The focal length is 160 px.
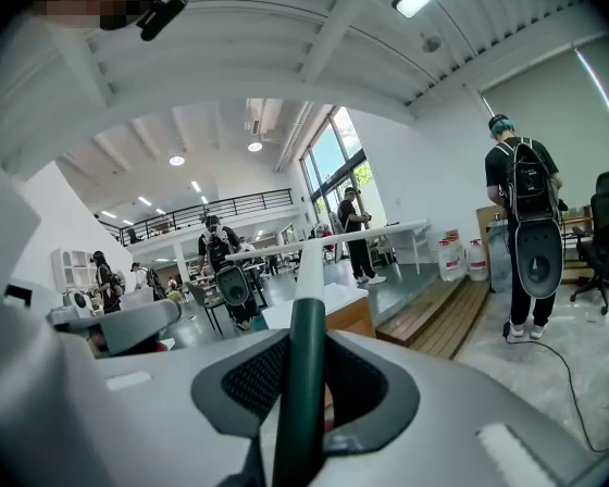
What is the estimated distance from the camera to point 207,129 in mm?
5058

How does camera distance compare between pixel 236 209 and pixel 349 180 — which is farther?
pixel 236 209

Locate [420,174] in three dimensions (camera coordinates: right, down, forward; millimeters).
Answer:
(1950, -1185, 2307)

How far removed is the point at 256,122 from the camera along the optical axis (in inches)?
162.25

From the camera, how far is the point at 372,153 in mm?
3078

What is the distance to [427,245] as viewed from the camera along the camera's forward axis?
7.592 ft

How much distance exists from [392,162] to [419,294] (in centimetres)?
243.2

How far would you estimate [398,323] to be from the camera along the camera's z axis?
131.5 centimetres

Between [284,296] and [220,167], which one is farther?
[220,167]

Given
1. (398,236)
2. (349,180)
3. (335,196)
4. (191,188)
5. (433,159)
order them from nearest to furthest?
(433,159)
(398,236)
(349,180)
(335,196)
(191,188)

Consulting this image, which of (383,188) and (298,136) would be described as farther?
(298,136)

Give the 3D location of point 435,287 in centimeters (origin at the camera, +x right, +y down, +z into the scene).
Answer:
(162.6, 54.1, 165.9)

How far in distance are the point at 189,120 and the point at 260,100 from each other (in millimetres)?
2775

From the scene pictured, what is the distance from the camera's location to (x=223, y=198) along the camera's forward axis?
6.647 metres

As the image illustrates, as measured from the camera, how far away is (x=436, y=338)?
39.47 inches

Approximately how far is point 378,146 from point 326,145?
8.298 feet

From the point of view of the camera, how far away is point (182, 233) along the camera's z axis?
5.721 meters

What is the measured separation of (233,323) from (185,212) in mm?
6177

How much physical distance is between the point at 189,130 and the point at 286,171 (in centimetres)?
448.2

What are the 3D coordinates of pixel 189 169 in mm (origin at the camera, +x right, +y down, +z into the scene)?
(-5045, -3292, 6053)

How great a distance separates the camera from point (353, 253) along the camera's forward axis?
2602 mm

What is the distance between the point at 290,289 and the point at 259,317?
197.2cm

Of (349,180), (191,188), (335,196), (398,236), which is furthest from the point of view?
(191,188)
